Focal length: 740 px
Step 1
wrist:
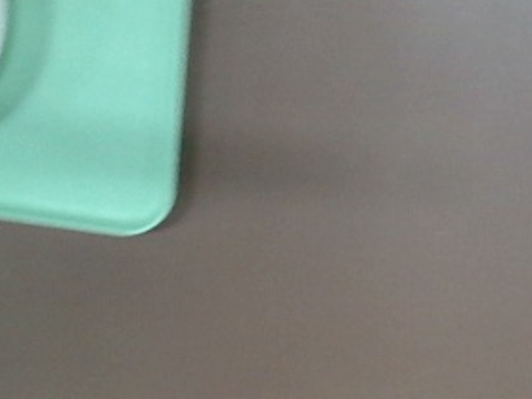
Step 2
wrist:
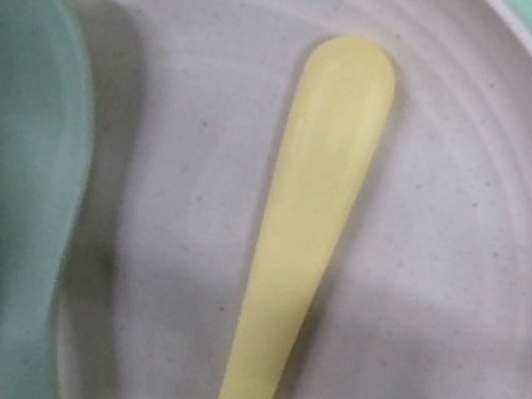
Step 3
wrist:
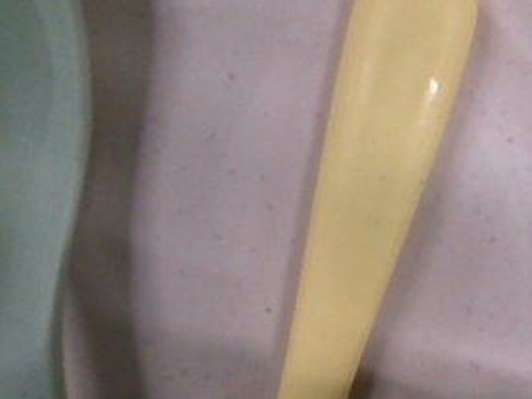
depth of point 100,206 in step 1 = 21.0 inches.
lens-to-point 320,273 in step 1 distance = 20.5 inches.
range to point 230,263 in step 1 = 20.9 inches.
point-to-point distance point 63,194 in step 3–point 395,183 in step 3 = 2.4 inches.
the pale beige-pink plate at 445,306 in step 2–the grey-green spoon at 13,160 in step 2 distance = 4.3 inches.
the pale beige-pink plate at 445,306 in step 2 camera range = 7.2 inches.
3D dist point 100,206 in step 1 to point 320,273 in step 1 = 6.2 inches.
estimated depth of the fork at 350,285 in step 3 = 5.6 inches.
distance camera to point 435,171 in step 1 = 19.1 inches.
